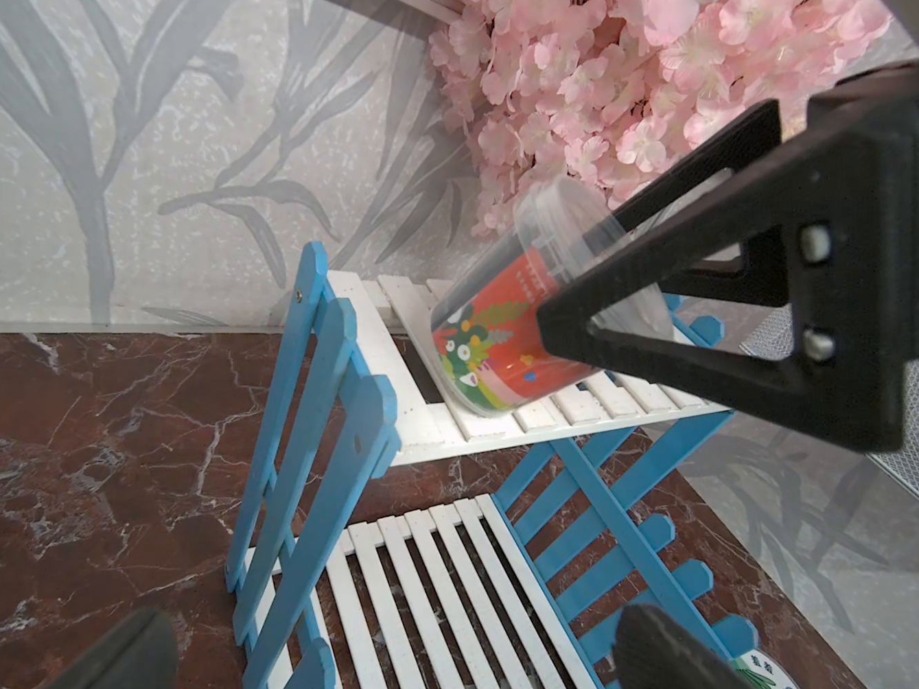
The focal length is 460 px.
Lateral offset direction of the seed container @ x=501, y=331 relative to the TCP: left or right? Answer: right
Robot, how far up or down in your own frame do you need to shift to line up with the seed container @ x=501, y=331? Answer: 0.027 m up
